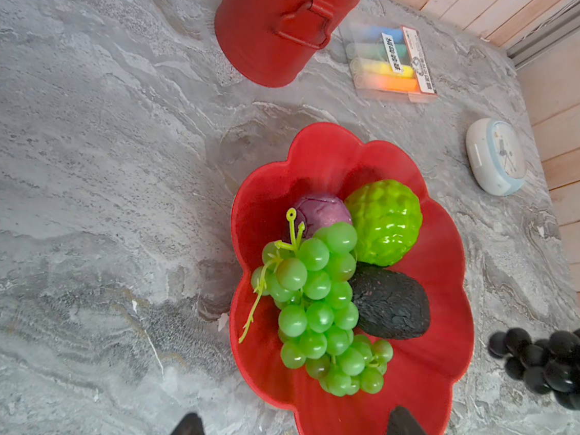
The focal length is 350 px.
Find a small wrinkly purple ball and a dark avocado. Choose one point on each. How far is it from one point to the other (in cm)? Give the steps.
Small wrinkly purple ball: pixel (320, 208), depth ~ 26.2 cm
Dark avocado: pixel (388, 293), depth ~ 28.0 cm
Offset in the image plane ~ 8.5 cm
Depth offset = 28.0 - 26.2 = 1.8 cm
Straight-line distance = sqrt(offset in the image plane**2 + depth offset**2) = sqrt(8.5**2 + 1.8**2) = 8.7 cm
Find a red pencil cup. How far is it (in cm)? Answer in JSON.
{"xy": [282, 9], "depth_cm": 25.4}
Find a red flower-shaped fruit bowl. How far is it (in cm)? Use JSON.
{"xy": [333, 163], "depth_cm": 31.0}
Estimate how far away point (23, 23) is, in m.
0.234
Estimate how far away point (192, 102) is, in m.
0.286
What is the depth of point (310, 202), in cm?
26.7
